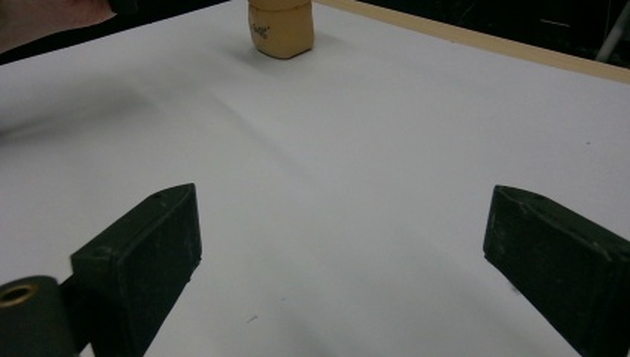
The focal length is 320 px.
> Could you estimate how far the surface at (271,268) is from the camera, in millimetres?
Around 191 millimetres
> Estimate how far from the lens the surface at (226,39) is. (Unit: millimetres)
Around 457 millimetres
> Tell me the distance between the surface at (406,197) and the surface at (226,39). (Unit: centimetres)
Around 36.7 centimetres
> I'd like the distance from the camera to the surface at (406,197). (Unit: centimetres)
Around 22.3 centimetres
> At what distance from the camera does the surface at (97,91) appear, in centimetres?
Around 37.3 centimetres
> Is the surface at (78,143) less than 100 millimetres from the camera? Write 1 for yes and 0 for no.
0
